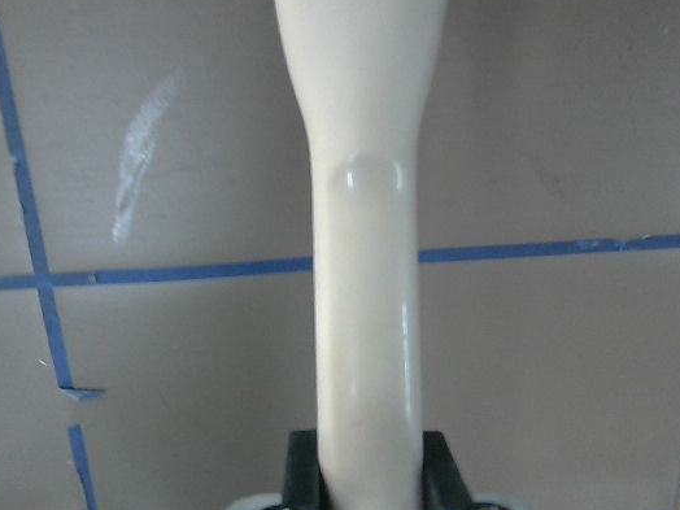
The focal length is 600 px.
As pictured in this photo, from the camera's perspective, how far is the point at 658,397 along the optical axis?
47.5 centimetres

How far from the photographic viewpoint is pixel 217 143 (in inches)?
15.20

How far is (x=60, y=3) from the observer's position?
1.157ft

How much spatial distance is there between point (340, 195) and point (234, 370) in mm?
324

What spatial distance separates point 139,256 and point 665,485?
1.494ft

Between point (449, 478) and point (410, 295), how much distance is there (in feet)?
0.134

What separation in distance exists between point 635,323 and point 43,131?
433mm

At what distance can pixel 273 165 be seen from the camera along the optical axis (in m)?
0.393

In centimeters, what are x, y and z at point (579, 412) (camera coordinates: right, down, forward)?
(18.5, 12.2, 47.2)

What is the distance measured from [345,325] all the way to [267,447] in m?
0.352

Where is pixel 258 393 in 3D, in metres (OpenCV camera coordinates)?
(-0.060, 0.103, 0.443)

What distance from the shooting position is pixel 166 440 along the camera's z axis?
448 mm

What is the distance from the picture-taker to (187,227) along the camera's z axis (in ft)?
1.315

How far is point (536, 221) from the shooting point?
421mm

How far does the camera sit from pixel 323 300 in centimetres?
13.9

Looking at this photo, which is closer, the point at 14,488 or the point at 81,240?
the point at 81,240

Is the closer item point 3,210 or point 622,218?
point 3,210

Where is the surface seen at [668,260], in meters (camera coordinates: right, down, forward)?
(0.235, 0.004, 0.439)

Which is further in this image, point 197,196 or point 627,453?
point 627,453

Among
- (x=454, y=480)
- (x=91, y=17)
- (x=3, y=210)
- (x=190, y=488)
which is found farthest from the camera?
(x=190, y=488)

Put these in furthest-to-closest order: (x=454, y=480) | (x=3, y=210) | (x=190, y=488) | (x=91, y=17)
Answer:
(x=190, y=488), (x=3, y=210), (x=91, y=17), (x=454, y=480)

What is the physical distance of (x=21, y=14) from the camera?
35.2 centimetres

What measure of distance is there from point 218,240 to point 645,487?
400 mm
